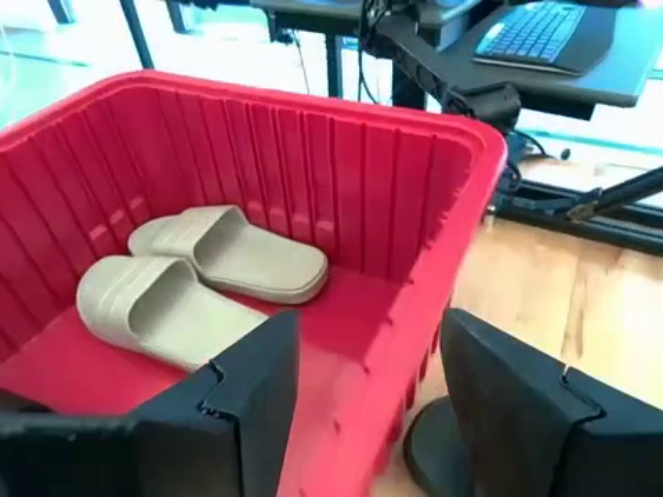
Which is farther away in this picture, the point at [227, 135] or the point at [8, 93]? The point at [8, 93]
Work out which of the point at [173, 224] and the point at [104, 71] is closer to the camera. The point at [173, 224]
Okay, the point at [525, 216] versus the point at [75, 314]: which one's closer to the camera? The point at [75, 314]
